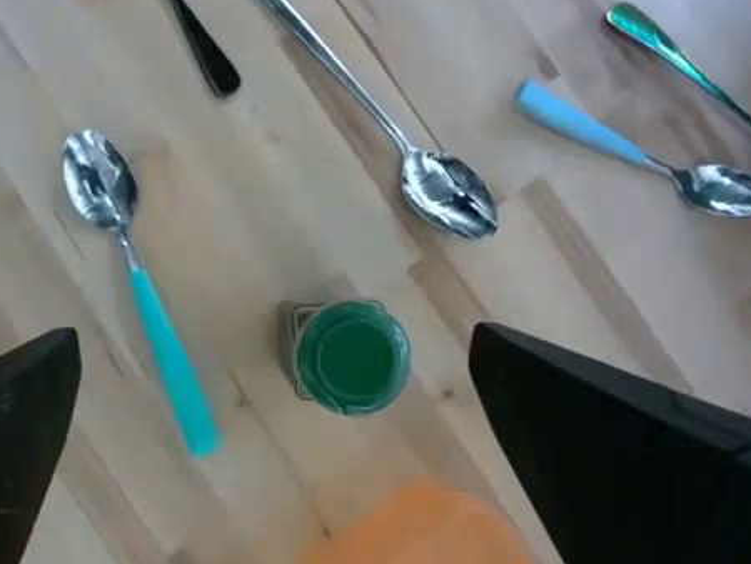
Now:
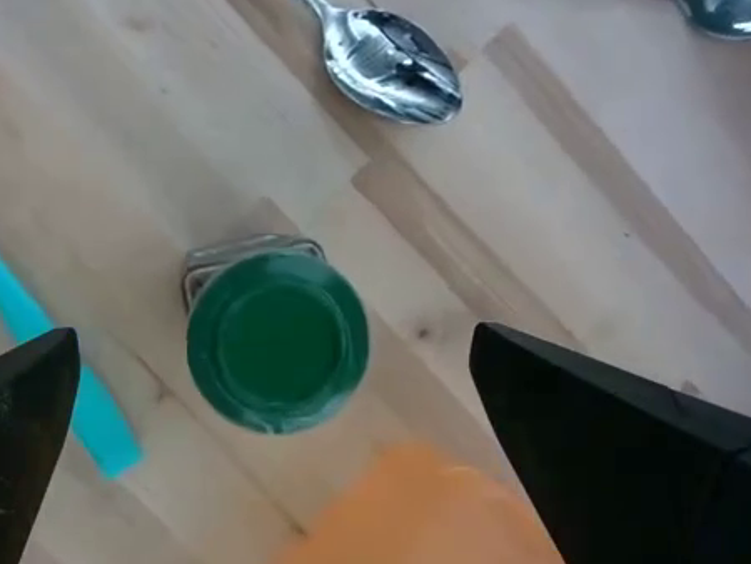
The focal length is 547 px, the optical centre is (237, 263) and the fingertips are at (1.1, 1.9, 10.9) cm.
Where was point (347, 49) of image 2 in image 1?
[419, 177]
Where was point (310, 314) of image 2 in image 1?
[376, 342]
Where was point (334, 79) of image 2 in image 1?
[407, 197]
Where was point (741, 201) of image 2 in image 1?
[717, 338]
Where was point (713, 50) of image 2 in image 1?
[700, 221]
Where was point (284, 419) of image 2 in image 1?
[350, 406]
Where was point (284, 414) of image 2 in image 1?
[350, 402]
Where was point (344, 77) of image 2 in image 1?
[414, 197]
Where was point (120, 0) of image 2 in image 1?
[265, 120]
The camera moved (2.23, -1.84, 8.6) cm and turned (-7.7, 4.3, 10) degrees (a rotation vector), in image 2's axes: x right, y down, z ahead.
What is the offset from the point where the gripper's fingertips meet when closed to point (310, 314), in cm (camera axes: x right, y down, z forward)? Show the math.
Same point in image 1: (376, 342)
Lens distortion: small
Corrected for the turn = (376, 342) rotated by (7.7, -4.3, -10) degrees = (337, 246)
Parallax in y = 246 − 314 = -68 px
Pixels from centre = 246 − 263 = -17 px
Depth = (focal length × move down − pixels from centre × move ahead) ÷ parallax = (547 × (-1.84) − (-17) × 8.6) ÷ (-68) = (-1006.48 − (-146.2)) ÷ (-68) = -860.28 ÷ (-68) = 12.7 cm
Right of the camera = (x − centre x) × depth ÷ focal length = (310 − 237) × 12.7 ÷ 547 = 1.7 cm
Down from the camera = (y − centre y) × depth ÷ focal length = (314 − 263) × 12.7 ÷ 547 = 1.2 cm
Offset = (right, down, depth) − fingertips = (1.7, 1.2, 12.7) − (1.1, 1.9, 10.9) = (0.6, -0.7, 1.8) cm
Would the fingertips close on that exact spot? no
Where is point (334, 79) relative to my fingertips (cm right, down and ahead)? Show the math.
Same point in image 1: (407, 197)
Lens distortion: small
Corrected for the turn = (407, 197) rotated by (7.7, -4.3, -10) degrees = (347, 98)
Parallax in y = 98 − 79 = 19 px
Pixels from centre = 98 − 263 = -165 px
Depth = (focal length × move down − pixels from centre × move ahead) ÷ parallax = (547 × (-1.84) − (-165) × 8.6) ÷ 19 = (-1006.48 − (-1419)) ÷ 19 = 412.52 ÷ 19 = 21.7 cm
Right of the camera = (x − centre x) × depth ÷ focal length = (334 − 237) × 21.7 ÷ 547 = 3.8 cm
Down from the camera = (y − centre y) × depth ÷ focal length = (79 − 263) × 21.7 ÷ 547 = -7.3 cm
Offset = (right, down, depth) − fingertips = (3.8, -7.3, 21.7) − (1.1, 1.9, 10.9) = (2.7, -9.2, 10.8) cm
Would the fingertips close on that exact spot? no
